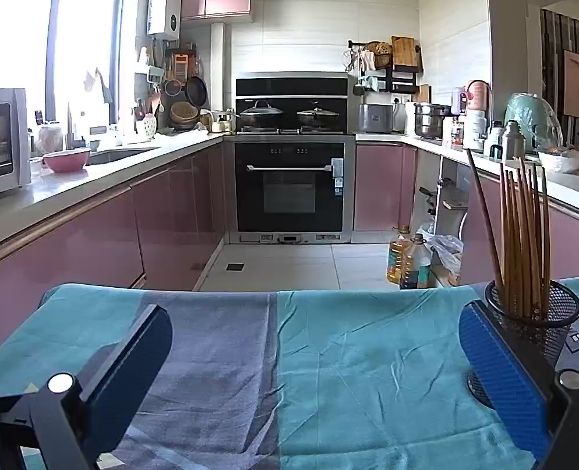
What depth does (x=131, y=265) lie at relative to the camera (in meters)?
1.08

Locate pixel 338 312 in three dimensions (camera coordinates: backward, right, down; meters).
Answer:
(-0.410, 0.056, 0.091)

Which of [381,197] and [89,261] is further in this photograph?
[381,197]

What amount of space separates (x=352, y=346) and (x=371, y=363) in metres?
0.03

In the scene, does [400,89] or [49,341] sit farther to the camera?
[400,89]

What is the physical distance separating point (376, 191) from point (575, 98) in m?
2.54

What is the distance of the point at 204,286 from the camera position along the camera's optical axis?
6.573ft

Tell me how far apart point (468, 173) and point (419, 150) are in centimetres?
65.6

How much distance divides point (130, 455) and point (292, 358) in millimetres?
183

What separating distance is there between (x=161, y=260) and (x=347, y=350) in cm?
117.1

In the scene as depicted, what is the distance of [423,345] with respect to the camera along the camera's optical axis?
34.9 centimetres

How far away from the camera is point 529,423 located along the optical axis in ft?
0.21

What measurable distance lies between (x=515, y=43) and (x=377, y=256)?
161.9cm

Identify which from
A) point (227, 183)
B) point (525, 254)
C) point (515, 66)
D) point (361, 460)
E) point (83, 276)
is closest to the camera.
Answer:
point (361, 460)

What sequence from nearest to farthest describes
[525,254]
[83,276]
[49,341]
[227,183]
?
[525,254] < [49,341] < [83,276] < [227,183]

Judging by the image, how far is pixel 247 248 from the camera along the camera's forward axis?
2.56 metres

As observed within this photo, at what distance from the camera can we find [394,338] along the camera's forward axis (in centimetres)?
36.4

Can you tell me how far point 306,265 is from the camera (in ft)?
7.51

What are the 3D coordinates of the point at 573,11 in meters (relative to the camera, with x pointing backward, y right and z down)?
(-2.214, 2.850, -2.207)

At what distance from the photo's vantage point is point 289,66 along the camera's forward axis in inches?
106.06

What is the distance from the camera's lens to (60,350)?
319 mm

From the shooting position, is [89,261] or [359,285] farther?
[359,285]

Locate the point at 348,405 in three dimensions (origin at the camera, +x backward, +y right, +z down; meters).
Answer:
(-0.279, 0.048, 0.146)
